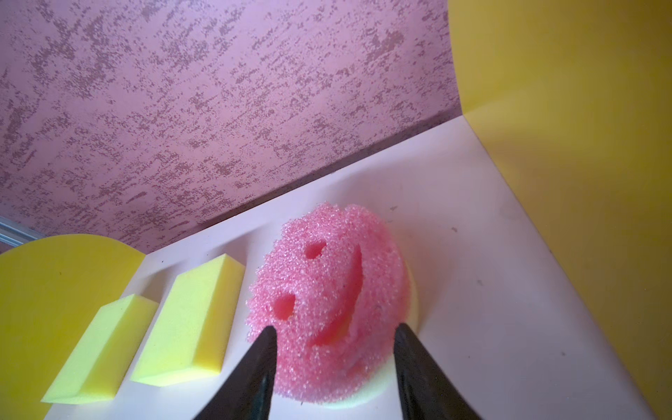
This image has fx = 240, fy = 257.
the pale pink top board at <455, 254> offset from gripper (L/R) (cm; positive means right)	+7.4
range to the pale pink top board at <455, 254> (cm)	13.9
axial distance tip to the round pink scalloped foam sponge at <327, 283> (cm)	3.3
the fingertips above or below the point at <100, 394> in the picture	above
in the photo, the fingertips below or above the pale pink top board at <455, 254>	below
